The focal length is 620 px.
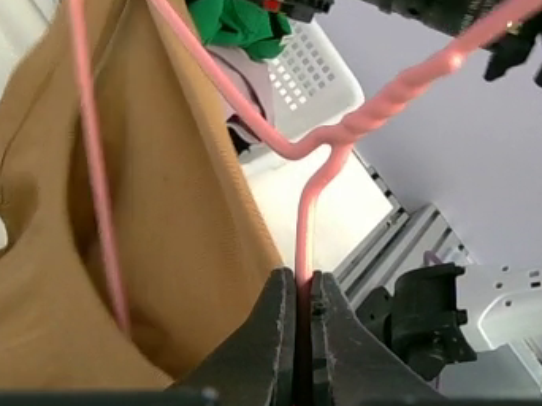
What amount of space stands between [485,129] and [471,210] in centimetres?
11.9

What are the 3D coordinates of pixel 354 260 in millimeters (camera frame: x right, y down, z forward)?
(99, 68, 725)

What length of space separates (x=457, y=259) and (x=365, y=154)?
7.73 inches

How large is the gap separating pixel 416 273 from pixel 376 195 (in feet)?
0.890

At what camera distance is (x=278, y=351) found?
94 millimetres

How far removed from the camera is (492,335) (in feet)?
1.640

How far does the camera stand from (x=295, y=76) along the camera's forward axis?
70.4 centimetres

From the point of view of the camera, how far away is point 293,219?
0.676 metres

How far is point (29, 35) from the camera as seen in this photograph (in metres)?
0.568

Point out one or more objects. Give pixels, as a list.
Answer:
- pink hanger (366,111)

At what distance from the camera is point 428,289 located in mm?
535

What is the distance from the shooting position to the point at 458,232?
2.803 feet

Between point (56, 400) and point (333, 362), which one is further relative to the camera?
point (333, 362)

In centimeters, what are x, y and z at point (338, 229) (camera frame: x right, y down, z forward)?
(8.2, 3.2, 73.7)

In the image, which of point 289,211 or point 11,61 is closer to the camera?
point 11,61

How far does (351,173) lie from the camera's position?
2.646 feet

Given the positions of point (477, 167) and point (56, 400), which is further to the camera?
point (477, 167)

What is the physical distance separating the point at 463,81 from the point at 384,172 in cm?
17.7
